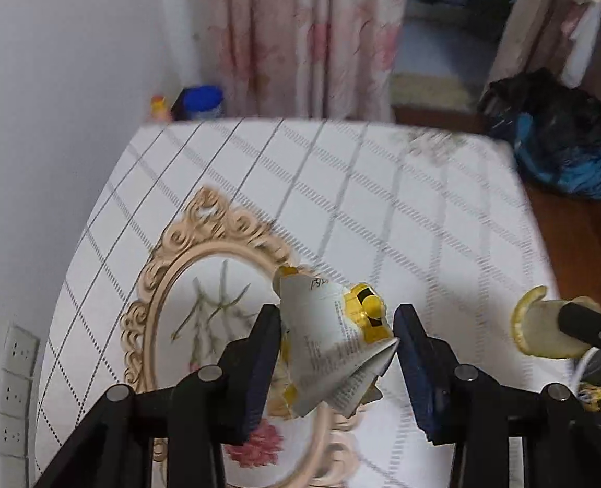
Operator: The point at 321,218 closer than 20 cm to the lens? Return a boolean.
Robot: False
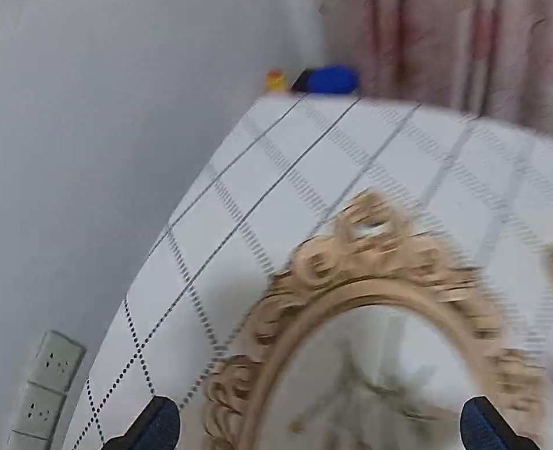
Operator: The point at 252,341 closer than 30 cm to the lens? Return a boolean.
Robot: True
